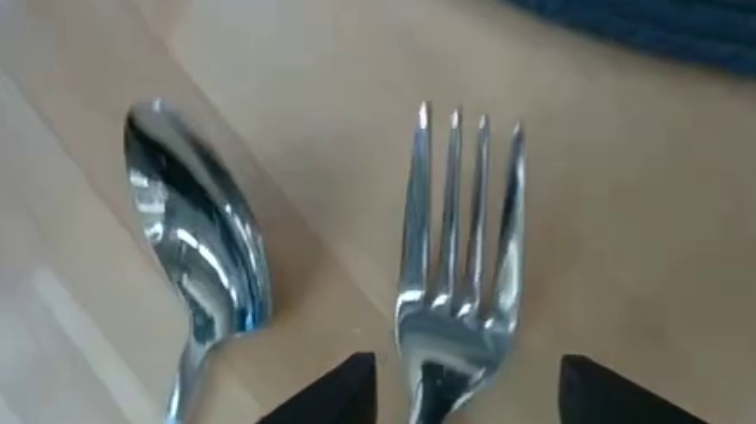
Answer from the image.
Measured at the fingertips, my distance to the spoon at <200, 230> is 0.065 meters.
